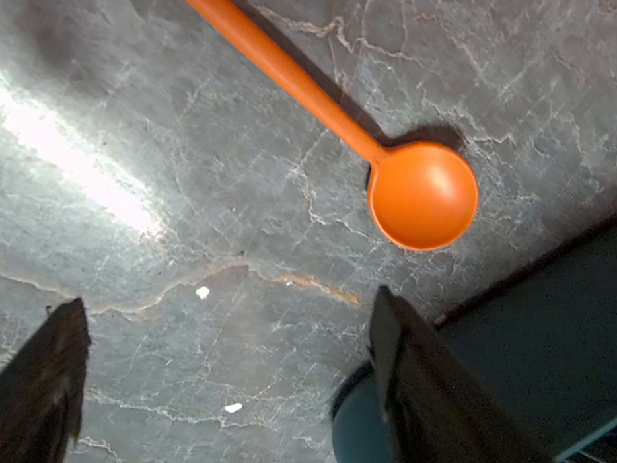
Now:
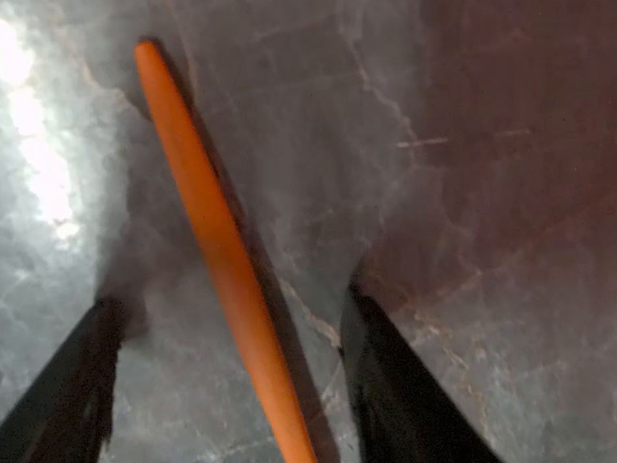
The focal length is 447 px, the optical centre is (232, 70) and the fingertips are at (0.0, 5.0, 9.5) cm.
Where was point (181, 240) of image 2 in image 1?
[182, 14]
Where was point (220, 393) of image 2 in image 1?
[271, 117]
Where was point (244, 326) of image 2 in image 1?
[258, 54]
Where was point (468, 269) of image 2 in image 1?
out of view
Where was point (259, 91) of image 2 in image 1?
out of view
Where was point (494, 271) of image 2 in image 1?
out of view
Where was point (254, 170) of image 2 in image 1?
out of view
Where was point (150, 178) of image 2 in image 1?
out of view
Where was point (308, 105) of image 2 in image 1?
out of view
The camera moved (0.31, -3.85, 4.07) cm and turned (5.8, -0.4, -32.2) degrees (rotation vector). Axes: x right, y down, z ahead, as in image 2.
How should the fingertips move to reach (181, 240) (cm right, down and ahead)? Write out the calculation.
Match in image 1: (182, 14)
Lens distortion: small, but non-square pixels can throw off triangulation
Depth by eye ≈ 8.8 cm
Right of the camera ≈ -1.0 cm
Down from the camera ≈ 3.1 cm
From the fingertips = (right, down, depth) - fingertips = (-1.0, 3.1, 8.8) - (0.0, 5.0, 9.5) = (-1.0, -1.9, -0.7) cm
Between the fingers? no
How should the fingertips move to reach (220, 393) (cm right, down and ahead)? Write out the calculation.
Match in image 1: (271, 117)
Lens distortion: small
Without the rotation = (271, 117) rotated by (-5.8, 0.4, 32.2) degrees = (231, 176)
Parallax in y = 176 - 393 = -217 px
Pixels from centre = 176 - 70 = 106 px
Depth = (focal length × move down - pixels from centre × move ahead) / parallax = (447 × (-3.85) - 106 × 4.07) / (-217) = (-1720.95 - 431.42) / (-217) = -2152.37 / (-217) = 9.9 cm
Right of the camera ≈ -0.3 cm
Down from the camera ≈ 6.7 cm
From the fingertips = (right, down, depth) - fingertips = (-0.3, 6.7, 9.9) - (0.0, 5.0, 9.5) = (-0.3, 1.7, 0.4) cm
Between the fingers? maybe
